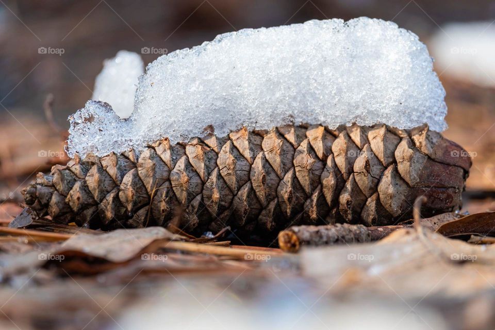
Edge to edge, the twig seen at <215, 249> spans 2 mm.
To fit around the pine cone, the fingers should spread 26 mm.
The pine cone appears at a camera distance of 184 mm.
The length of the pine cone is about 115 mm.
